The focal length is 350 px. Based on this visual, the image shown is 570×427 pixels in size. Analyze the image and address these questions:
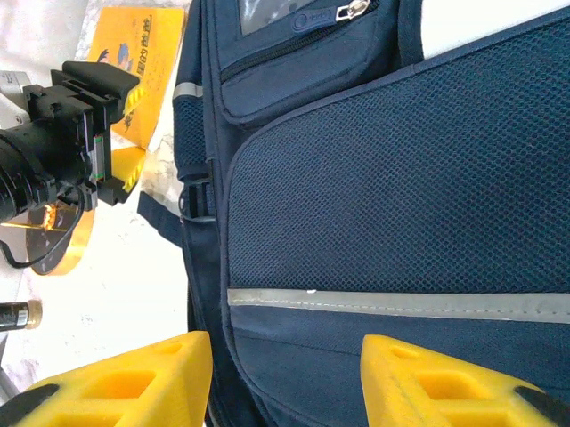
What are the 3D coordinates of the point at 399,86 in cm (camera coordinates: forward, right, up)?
(16.0, 5.3, 6.0)

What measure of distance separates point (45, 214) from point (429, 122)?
488mm

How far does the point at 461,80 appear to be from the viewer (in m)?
0.143

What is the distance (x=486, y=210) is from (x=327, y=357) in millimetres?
95

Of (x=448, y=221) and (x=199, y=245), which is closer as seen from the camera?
(x=448, y=221)

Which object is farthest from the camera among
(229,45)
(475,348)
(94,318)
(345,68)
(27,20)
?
(27,20)

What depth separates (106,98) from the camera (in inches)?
10.55

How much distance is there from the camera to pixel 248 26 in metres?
0.234

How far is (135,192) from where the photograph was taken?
38.2 cm

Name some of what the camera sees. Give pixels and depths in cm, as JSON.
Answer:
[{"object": "backpack", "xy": [401, 197], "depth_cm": 15.3}]

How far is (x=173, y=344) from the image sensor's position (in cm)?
8.2

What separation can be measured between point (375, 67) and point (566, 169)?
0.097 metres

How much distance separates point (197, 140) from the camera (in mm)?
276

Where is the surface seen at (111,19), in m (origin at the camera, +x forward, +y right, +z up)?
(0.447, -0.223, 0.254)

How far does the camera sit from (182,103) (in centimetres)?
28.3

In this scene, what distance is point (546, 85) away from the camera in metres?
0.124

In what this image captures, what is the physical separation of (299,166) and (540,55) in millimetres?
111

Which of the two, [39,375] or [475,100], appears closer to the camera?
[475,100]
